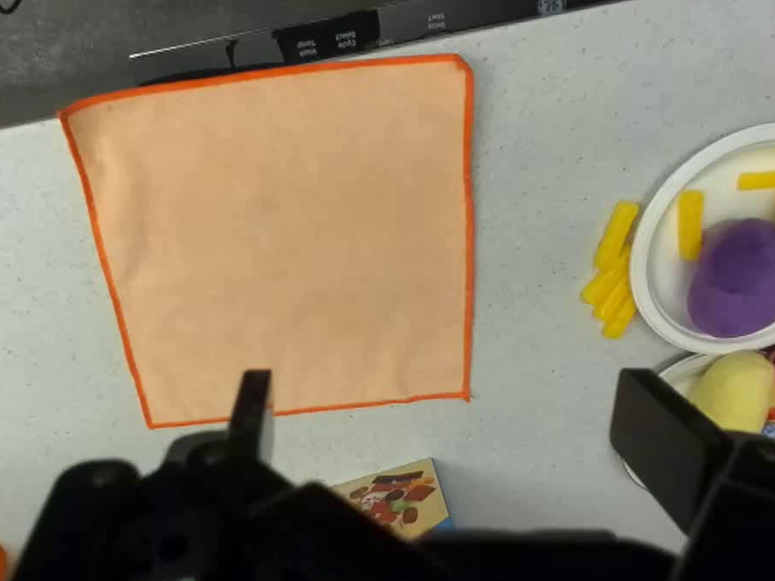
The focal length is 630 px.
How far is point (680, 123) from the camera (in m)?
0.444
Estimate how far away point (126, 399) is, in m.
0.537
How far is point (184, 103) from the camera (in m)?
0.430
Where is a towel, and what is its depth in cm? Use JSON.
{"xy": [291, 245], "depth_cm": 47.8}
